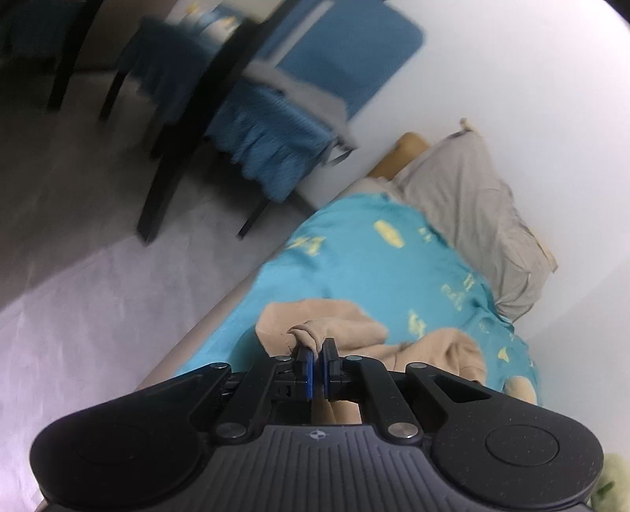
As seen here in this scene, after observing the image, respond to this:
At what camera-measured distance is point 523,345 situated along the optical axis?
91.5 cm

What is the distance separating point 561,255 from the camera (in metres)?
0.918

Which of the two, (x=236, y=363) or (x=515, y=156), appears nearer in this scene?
(x=236, y=363)

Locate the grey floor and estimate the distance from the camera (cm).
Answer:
(79, 256), 49.1 cm

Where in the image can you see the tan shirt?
(338, 327)

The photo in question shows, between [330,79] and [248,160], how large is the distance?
1.562 ft

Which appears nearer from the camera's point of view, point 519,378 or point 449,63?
point 519,378

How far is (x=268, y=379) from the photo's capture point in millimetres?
90

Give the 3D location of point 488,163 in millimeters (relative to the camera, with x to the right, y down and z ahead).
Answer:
(550, -358, 776)

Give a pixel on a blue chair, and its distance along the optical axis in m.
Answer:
[275, 130], 0.676 m

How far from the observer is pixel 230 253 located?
0.821 metres

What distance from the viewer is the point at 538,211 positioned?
2.906ft

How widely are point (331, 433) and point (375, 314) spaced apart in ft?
0.967

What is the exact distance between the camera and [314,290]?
11.82 inches

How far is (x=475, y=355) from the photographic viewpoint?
31.1 cm

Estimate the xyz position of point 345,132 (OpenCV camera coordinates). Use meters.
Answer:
(0.082, -0.419, 0.789)

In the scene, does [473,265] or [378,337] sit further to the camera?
[473,265]

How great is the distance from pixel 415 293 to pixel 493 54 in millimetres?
983

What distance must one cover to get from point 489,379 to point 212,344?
0.510m

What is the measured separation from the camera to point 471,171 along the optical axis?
76.2cm
